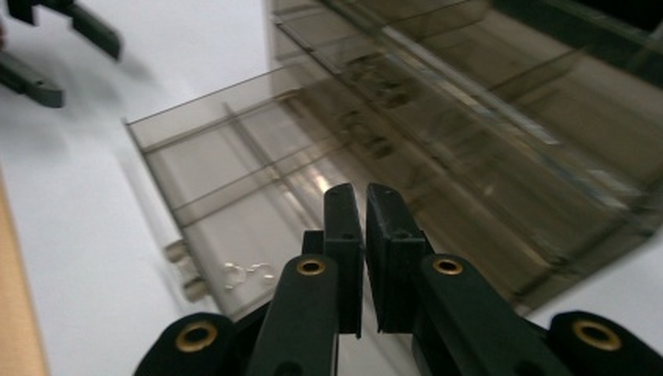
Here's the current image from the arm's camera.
Give a pixel on the box, and its distance along the optical axis in cm. Answer in JSON.
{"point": [507, 133], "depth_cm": 11.9}
Need to know if the spot at pixel (58, 321) is further from the camera than the spot at pixel (91, 74). Answer in JSON.
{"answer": false}
